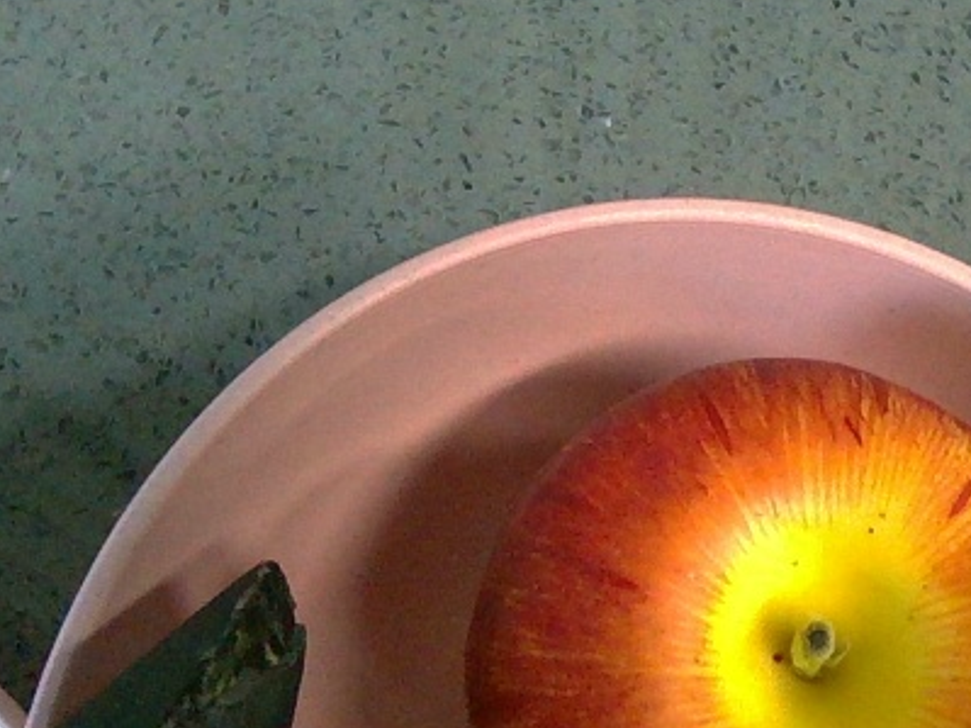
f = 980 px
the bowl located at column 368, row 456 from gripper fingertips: 4.8 cm
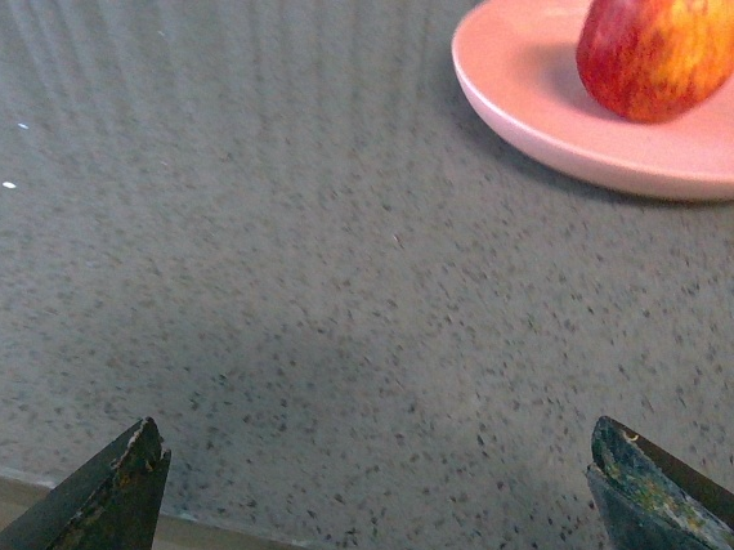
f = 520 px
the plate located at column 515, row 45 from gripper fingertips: 29.2 cm
